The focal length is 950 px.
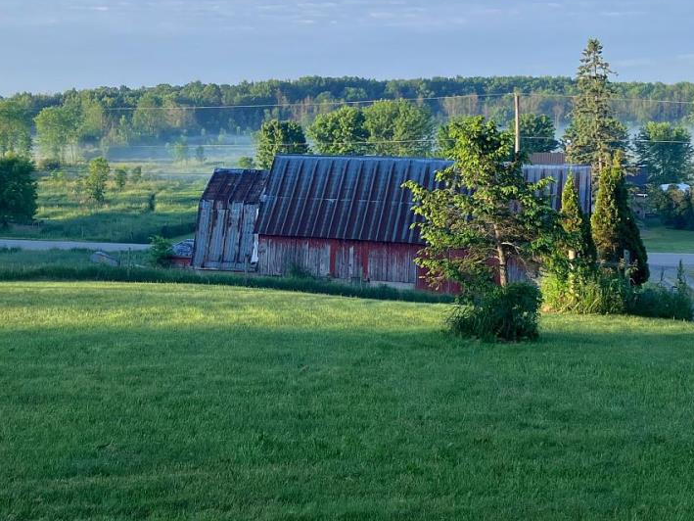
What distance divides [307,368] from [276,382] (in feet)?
3.51

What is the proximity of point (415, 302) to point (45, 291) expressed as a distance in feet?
33.1

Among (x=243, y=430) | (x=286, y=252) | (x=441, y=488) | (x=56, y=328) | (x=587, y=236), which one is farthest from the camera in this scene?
(x=286, y=252)

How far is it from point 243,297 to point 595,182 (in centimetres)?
1841

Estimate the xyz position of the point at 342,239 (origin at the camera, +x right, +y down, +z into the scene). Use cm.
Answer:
(-26, -85, 3780)

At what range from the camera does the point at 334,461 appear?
8.06m

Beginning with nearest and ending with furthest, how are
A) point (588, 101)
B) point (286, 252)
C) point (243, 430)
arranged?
point (243, 430)
point (286, 252)
point (588, 101)

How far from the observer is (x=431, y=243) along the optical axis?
24474mm

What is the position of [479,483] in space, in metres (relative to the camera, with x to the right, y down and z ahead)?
(0.98, 1.70, 7.62)

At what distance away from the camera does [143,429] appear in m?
8.73

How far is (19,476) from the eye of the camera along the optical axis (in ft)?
23.7

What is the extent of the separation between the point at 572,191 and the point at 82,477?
1932cm

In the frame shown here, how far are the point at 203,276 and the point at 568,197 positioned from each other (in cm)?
1194

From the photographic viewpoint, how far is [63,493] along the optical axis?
693 cm

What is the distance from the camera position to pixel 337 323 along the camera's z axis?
57.0 feet

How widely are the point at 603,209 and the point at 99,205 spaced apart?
53.5m

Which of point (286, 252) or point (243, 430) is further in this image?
point (286, 252)

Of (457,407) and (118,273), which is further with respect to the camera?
(118,273)

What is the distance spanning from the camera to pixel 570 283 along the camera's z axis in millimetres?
22432

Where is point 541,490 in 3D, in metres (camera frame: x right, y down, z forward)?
(1.44, 1.72, 7.57)

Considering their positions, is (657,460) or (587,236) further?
(587,236)

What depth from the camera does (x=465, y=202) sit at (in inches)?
948

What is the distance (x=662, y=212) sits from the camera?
6972cm
